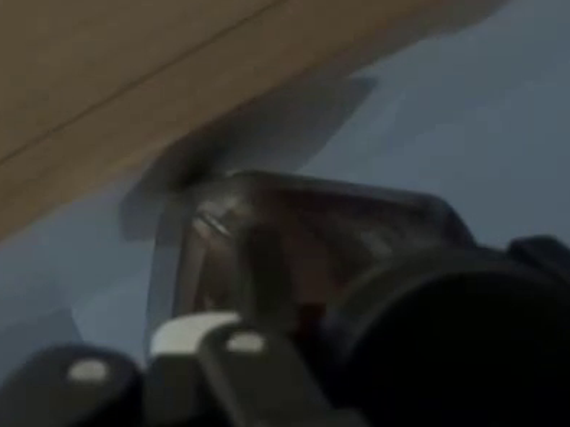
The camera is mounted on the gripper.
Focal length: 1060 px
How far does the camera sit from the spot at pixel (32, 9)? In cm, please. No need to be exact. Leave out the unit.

26

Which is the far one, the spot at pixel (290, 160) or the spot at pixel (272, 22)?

spot at pixel (290, 160)

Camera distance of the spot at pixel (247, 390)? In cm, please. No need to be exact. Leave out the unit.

12

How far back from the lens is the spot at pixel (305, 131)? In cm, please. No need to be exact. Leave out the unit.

32

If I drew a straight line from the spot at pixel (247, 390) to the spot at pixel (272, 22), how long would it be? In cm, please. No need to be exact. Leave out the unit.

14

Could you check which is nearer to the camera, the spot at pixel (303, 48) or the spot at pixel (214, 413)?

spot at pixel (214, 413)

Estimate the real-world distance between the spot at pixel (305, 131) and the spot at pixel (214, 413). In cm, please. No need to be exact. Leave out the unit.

20

